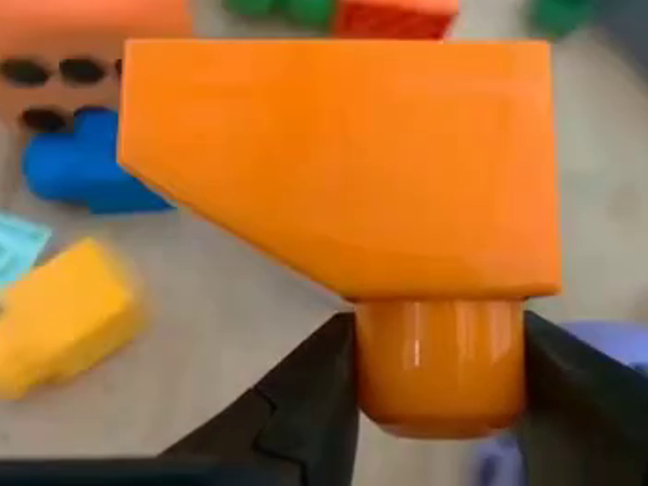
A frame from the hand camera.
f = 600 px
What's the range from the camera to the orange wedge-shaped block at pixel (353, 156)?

8.7 centimetres

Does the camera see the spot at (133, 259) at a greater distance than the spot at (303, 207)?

Yep

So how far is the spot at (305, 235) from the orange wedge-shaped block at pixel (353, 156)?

1.3 centimetres

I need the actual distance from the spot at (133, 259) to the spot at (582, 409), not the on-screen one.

22.0 centimetres

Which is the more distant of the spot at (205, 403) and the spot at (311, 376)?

The spot at (205, 403)

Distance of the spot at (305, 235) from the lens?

8.7 centimetres

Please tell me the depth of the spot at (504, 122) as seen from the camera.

8.5 centimetres

